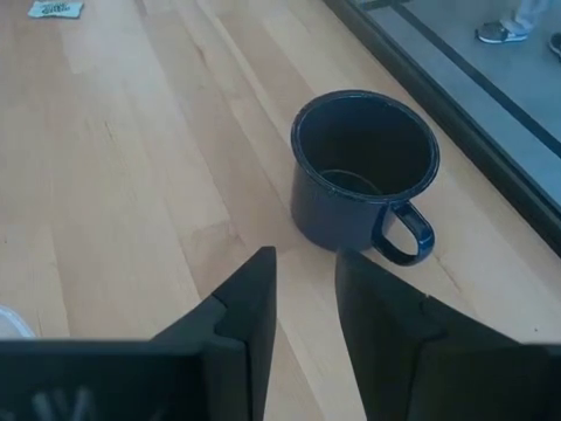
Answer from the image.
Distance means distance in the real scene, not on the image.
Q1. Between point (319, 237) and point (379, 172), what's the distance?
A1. Approx. 78 mm.

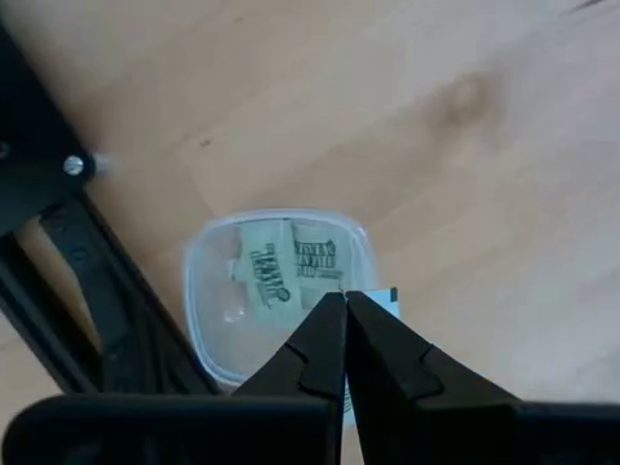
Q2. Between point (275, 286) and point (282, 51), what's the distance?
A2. Approx. 133 mm.

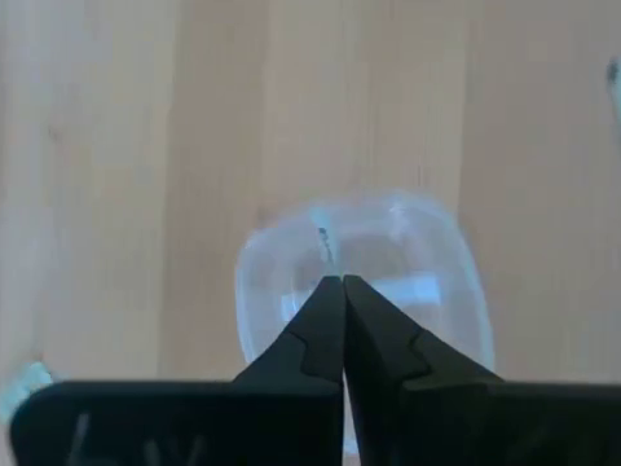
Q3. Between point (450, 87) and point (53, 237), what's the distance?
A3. Approx. 210 mm.

